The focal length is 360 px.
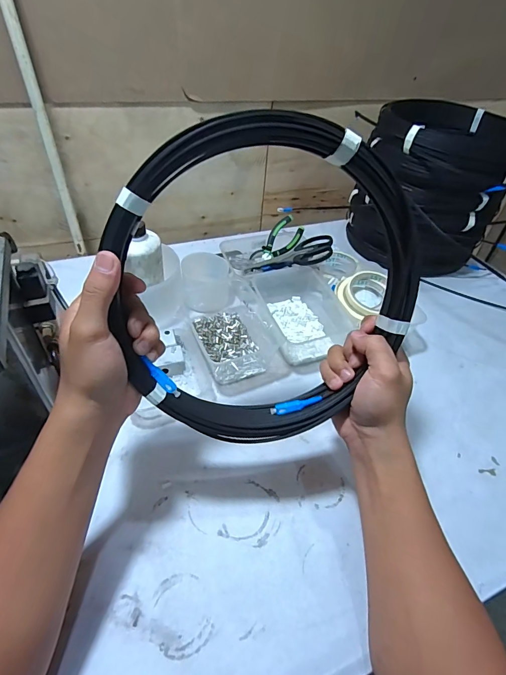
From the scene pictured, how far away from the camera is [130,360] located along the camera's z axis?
298 millimetres

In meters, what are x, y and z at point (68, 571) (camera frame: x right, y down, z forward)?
(-0.145, 0.183, 0.279)

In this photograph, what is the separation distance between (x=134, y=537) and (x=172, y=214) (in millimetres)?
710

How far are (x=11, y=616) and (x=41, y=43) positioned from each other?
2.540 feet

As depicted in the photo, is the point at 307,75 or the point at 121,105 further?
the point at 307,75

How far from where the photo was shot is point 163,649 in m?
0.32

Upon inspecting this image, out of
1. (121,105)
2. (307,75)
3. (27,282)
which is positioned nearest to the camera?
(27,282)

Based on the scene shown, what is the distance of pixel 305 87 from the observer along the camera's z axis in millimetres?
788

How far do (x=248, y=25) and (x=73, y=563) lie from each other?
32.82 inches

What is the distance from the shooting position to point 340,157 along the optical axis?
0.28 meters

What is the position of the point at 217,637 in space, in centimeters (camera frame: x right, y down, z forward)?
(-3.3, 27.3, 32.5)

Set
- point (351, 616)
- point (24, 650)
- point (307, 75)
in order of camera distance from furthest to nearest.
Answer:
point (307, 75)
point (351, 616)
point (24, 650)

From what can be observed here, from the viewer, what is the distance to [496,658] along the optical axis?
275mm

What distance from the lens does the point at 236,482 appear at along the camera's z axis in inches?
16.95

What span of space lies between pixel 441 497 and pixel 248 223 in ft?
2.56

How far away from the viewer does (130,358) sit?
298mm

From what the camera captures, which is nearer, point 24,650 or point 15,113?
point 24,650

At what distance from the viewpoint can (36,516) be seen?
25.8 centimetres

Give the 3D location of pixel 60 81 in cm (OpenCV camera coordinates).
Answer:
(-33.6, -44.9, 62.6)

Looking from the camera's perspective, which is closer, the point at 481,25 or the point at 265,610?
the point at 265,610

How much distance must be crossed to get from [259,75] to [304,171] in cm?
26.1

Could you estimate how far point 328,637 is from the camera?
32.9cm

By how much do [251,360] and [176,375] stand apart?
0.12 meters
